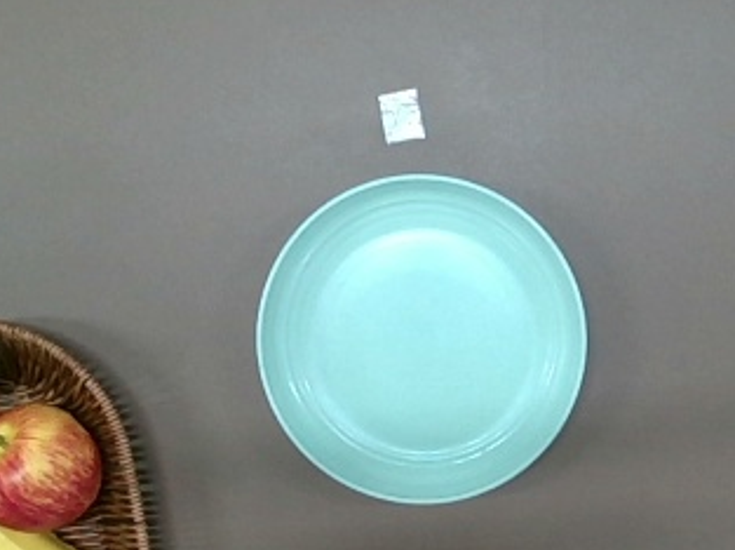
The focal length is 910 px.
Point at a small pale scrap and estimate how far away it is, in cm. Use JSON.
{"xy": [400, 106], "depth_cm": 54.8}
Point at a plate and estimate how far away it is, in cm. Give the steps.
Position in the image: (421, 323)
Opposite edges: (257, 338), (585, 338)
Span in the image = 585 − 257 = 328 px
Real span ≈ 19.6 cm
Distance = focal length × real span ÷ span in the image = 910 × 19.6 ÷ 328 = 54.4 cm
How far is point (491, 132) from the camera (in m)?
0.55
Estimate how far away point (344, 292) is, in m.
0.56
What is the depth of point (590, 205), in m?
0.55
